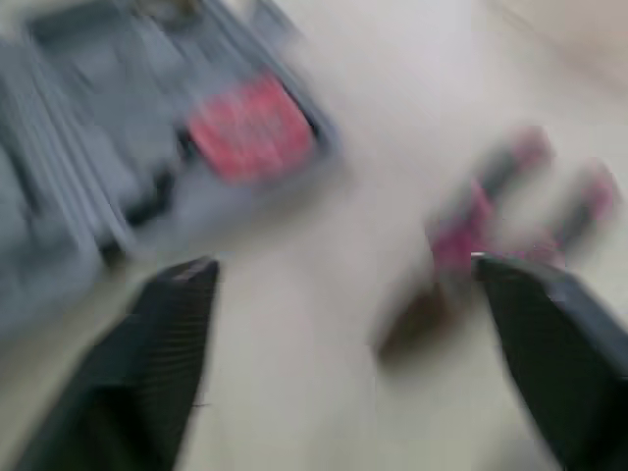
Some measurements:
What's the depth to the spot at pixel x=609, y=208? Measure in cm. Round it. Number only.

19

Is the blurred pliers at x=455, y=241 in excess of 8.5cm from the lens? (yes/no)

yes

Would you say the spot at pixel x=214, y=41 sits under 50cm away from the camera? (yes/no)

yes

